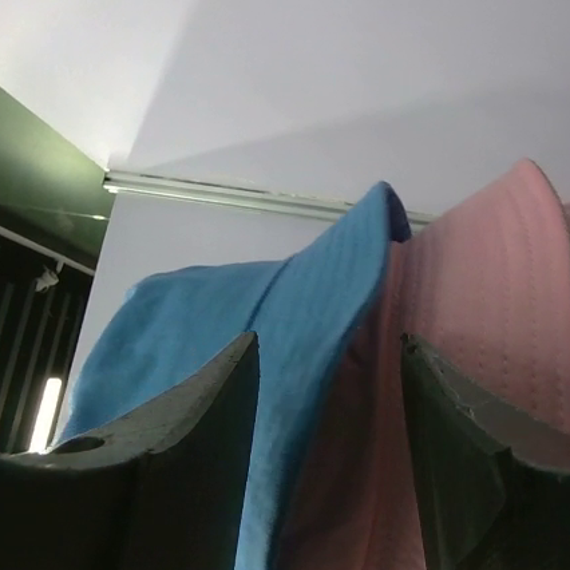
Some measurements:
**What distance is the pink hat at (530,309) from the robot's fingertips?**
5.6 cm

